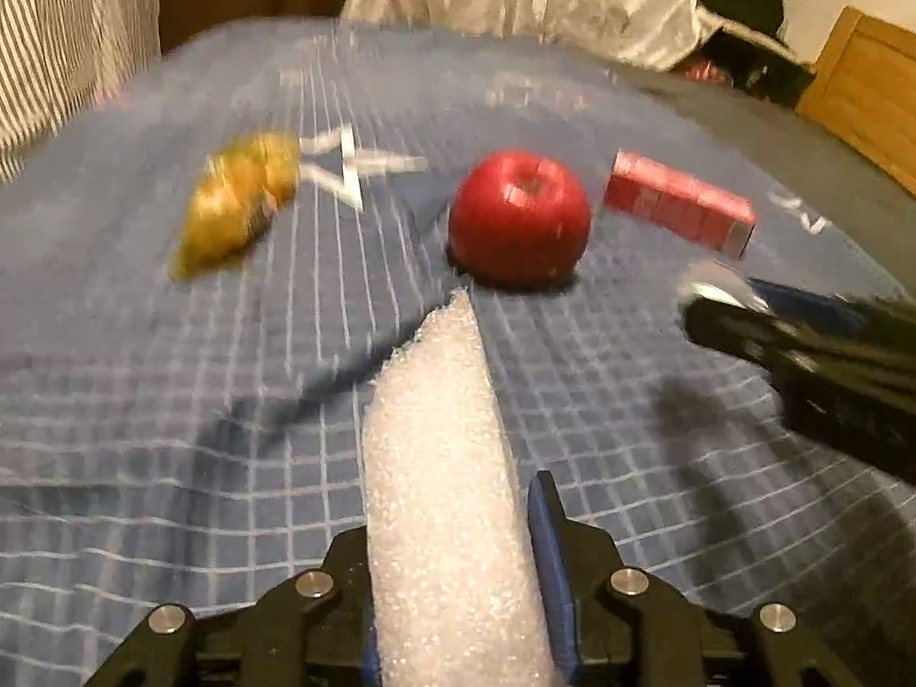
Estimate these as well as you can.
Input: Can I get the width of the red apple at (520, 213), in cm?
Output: roughly 7.8 centimetres
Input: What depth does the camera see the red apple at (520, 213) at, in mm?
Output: The red apple at (520, 213) sits about 251 millimetres away.
